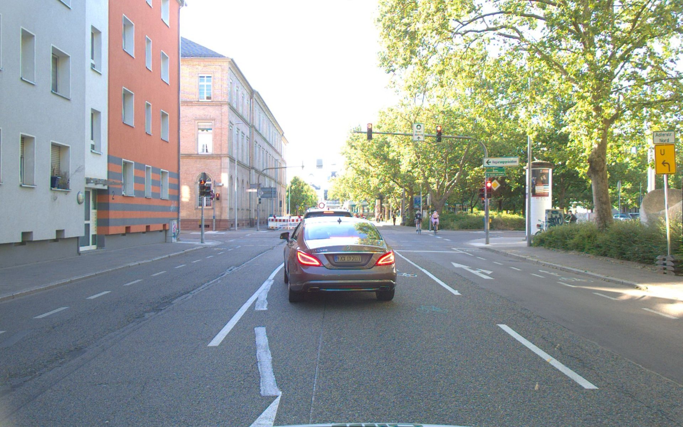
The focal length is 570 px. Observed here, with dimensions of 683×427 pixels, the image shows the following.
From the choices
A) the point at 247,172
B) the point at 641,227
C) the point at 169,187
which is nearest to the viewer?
the point at 641,227

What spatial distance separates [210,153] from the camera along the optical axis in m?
47.9

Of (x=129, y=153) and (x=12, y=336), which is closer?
(x=12, y=336)

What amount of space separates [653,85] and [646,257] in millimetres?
7191

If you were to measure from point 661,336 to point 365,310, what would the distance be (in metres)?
4.10

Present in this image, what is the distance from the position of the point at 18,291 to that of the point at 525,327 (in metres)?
9.57

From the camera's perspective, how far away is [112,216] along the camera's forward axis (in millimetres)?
21593

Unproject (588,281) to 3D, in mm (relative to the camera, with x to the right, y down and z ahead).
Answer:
(5846, 1651, 13910)

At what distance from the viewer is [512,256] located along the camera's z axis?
22.0 metres

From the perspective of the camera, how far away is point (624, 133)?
21913 mm

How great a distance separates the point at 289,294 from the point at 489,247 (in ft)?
55.6

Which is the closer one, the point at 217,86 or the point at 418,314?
the point at 418,314

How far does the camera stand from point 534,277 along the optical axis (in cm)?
1462

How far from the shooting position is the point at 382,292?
32.9 ft

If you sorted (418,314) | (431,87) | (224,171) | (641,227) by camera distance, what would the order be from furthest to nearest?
1. (224,171)
2. (431,87)
3. (641,227)
4. (418,314)

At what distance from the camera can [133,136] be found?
78.1 ft

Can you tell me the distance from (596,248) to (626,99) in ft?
17.4

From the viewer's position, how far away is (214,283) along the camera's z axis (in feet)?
42.7

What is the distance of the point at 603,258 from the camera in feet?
61.7

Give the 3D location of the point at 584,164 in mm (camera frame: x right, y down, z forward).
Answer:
(9709, -1755, 23517)

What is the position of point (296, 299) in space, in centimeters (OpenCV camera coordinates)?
(-85, 143, 962)

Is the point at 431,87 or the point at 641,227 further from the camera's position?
the point at 431,87

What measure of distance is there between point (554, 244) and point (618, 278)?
9.82 m
